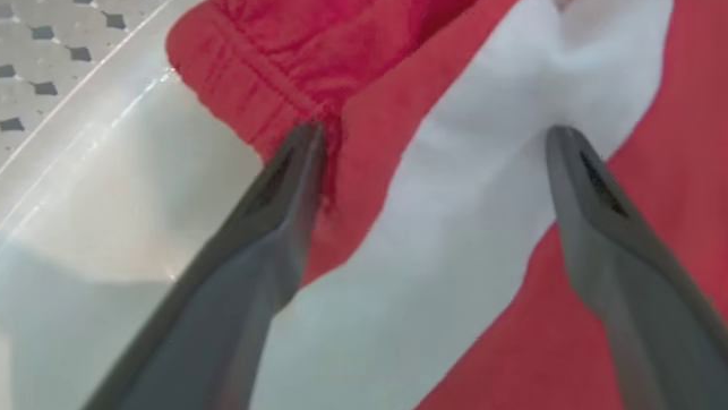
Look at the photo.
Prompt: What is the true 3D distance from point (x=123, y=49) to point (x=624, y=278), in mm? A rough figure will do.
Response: About 127 mm.

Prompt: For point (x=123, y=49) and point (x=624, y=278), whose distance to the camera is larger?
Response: Point (x=123, y=49).

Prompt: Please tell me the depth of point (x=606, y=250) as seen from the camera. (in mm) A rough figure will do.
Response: About 82 mm.

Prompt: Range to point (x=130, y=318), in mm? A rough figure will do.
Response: About 178 mm.

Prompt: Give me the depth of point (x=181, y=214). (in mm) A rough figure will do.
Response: About 175 mm.

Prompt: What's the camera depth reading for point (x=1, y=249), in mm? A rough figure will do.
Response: About 154 mm.

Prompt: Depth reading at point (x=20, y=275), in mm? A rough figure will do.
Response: About 160 mm.

